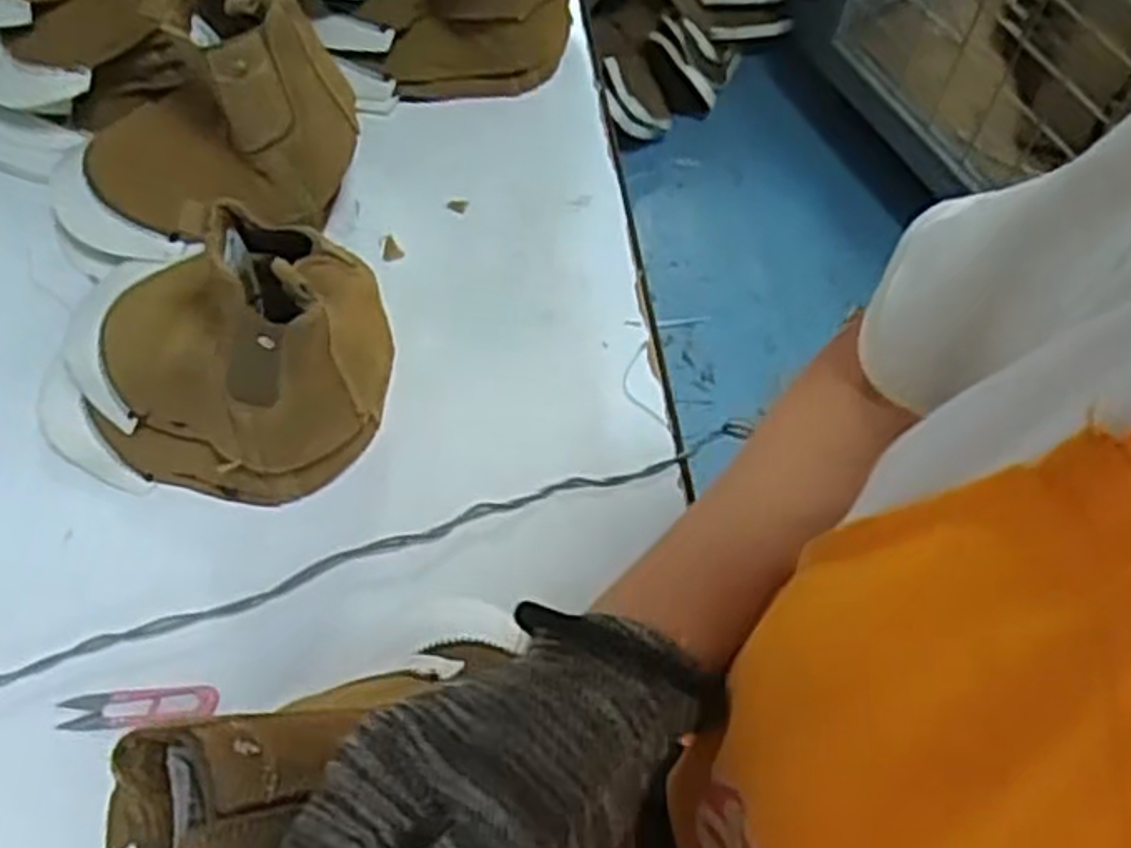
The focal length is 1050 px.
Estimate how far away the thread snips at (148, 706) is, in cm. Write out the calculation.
Opposite edges: (60, 715), (219, 702)
Actual size: about 10.3 cm
Size in pixels = sqrt((219 - 60)^2 + (715 - 702)^2) = 160 px
Depth = focal length * actual size / size in pixels = 1050 * 10.3 / 160 = 67.6 cm
